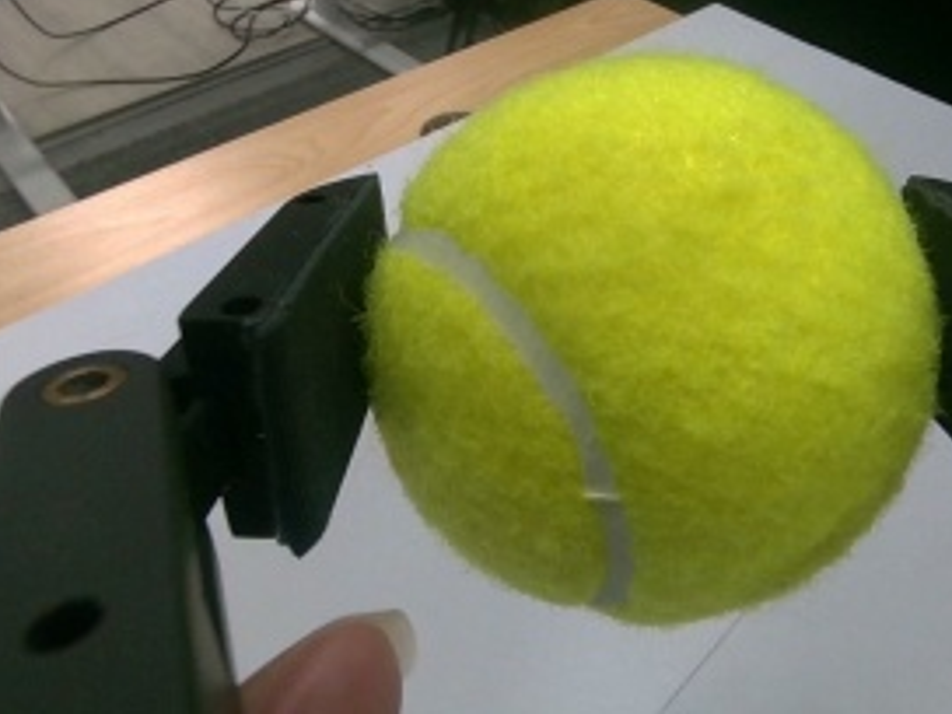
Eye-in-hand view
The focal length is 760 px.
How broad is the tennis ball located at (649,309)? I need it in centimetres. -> 6.7
